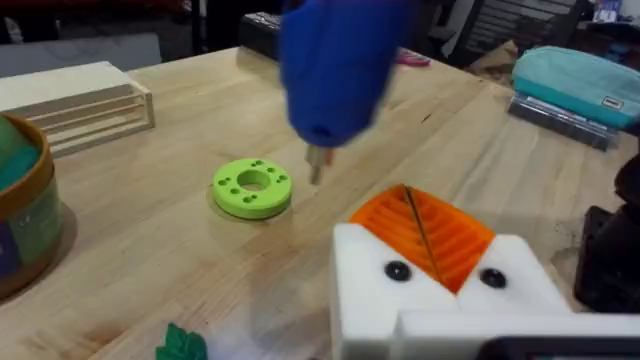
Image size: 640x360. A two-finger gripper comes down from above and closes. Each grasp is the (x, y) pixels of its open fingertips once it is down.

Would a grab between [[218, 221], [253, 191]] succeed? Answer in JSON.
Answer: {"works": true}

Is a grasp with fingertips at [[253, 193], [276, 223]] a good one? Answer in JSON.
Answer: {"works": true}

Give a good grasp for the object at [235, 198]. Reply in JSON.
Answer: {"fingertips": [[250, 188], [250, 233]]}

